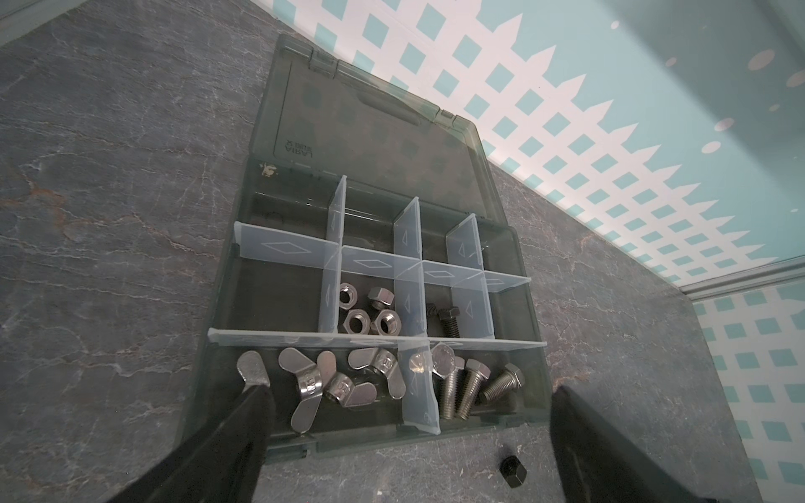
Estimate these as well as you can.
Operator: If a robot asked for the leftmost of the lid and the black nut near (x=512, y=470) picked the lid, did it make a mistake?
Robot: No
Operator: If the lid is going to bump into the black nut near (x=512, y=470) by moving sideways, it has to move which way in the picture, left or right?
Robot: Right
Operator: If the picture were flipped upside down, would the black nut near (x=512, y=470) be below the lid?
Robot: No
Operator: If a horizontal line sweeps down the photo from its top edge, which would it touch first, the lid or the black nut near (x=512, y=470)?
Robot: The lid
